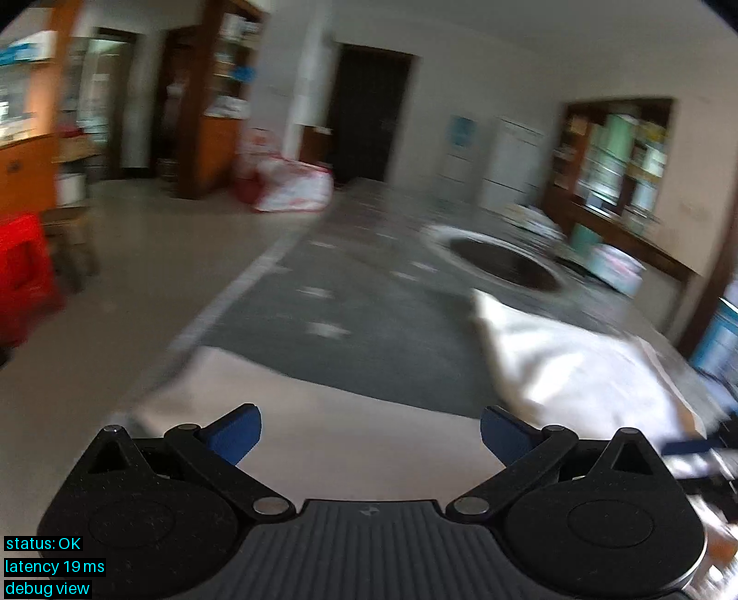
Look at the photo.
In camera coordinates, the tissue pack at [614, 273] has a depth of 62 cm.
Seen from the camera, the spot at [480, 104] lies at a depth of 356 cm.
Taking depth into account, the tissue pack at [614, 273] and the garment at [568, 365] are 50 cm apart.
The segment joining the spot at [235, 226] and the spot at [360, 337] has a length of 251 cm.
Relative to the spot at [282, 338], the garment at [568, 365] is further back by 4 cm.
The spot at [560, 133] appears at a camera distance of 358 cm.
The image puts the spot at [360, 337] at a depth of 28 cm.
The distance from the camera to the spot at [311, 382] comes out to 22 cm.
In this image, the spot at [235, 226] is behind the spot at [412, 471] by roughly 226 cm.
